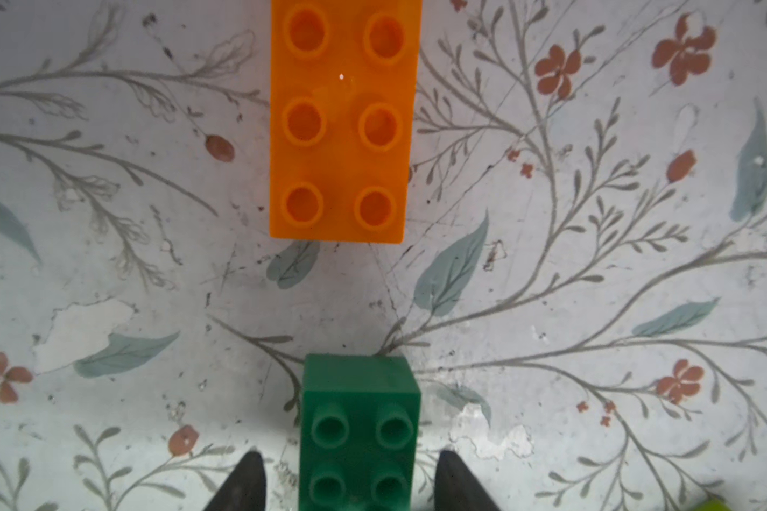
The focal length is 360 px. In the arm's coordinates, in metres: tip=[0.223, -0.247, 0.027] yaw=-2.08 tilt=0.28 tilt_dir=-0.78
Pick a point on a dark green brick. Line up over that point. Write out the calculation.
Dark green brick: at (358, 477)
Spot straight below the gripper: (355, 469)
Gap right in the picture ≈ 0.000 m
Gap up in the picture ≈ -0.001 m
Picture right, in the arm's axes = (cos(yaw), sin(yaw)) = (cos(-2.08), sin(-2.08)) = (-0.487, -0.873)
Picture up, in the arm's axes = (-sin(yaw), cos(yaw)) = (0.873, -0.487)
Move = gap right × picture right + gap up × picture up = 0.000 × (-0.487, -0.873) + (-0.001) × (0.873, -0.487) = (-0.001, 0.000) m
New position = tip + move = (0.223, -0.247) + (-0.001, 0.000) = (0.222, -0.247) m
Distance to move = √((-0.001)² + 0.000²) = 0.001 m
Lined up before the move (within 0.02 m)? 0.001 < 0.02, so yes
